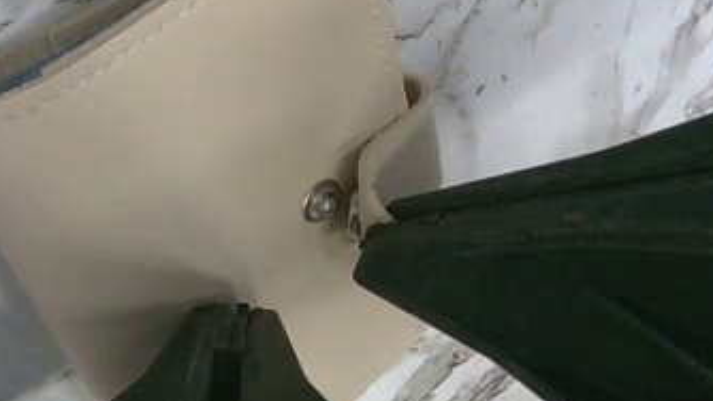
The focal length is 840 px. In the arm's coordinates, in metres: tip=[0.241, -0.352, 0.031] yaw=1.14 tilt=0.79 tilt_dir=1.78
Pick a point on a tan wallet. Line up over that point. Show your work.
Tan wallet: at (191, 146)
Where the gripper would land: (179, 289)
Offset right in the picture ≈ -0.009 m
Offset up in the picture ≈ 0.037 m
Picture right, in the arm's axes = (cos(yaw), sin(yaw)) = (cos(1.14), sin(1.14)) = (0.418, 0.909)
Picture up, in the arm's axes = (-sin(yaw), cos(yaw)) = (-0.909, 0.418)
Move = offset right × picture right + offset up × picture up = -0.009 × (0.418, 0.909) + 0.037 × (-0.909, 0.418) = (-0.037, 0.007) m
New position = tip + move = (0.241, -0.352) + (-0.037, 0.007) = (0.204, -0.345) m
Distance to move = √((-0.037)² + 0.007²) = 0.038 m
Lined up already (within 0.02 m)? 0.038 ≥ 0.02, so no
